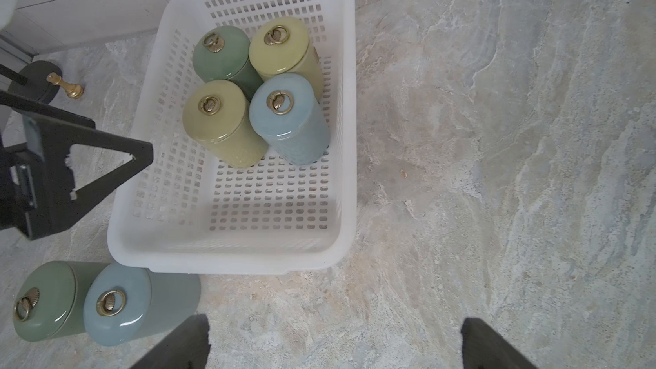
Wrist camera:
Please say which is farther from the gripper's fingertips: the white basket seen at (202, 216) or the blue canister seen at (288, 120). Answer in JSON.
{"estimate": "white basket"}

so is the yellow-green canister seen at (215, 111) more than 0.4 metres from the fingertips in a straight line or what? Answer in JSON.
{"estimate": false}

